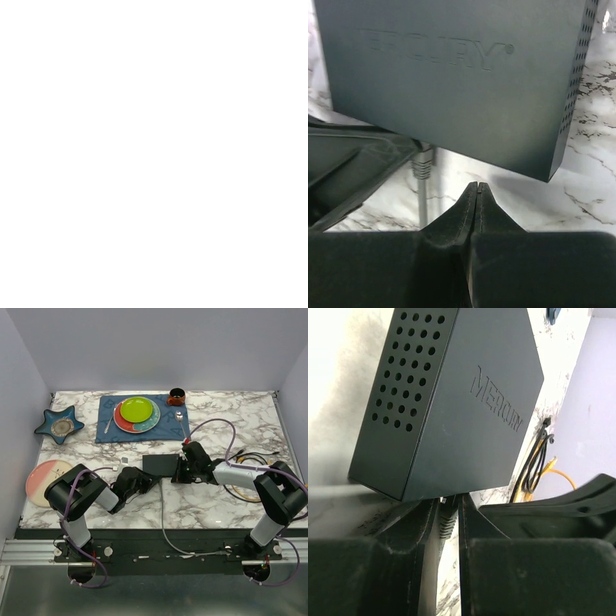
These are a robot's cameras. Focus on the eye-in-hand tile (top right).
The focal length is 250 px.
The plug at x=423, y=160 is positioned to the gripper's left.
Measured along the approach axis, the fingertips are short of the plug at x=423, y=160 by 24 mm.
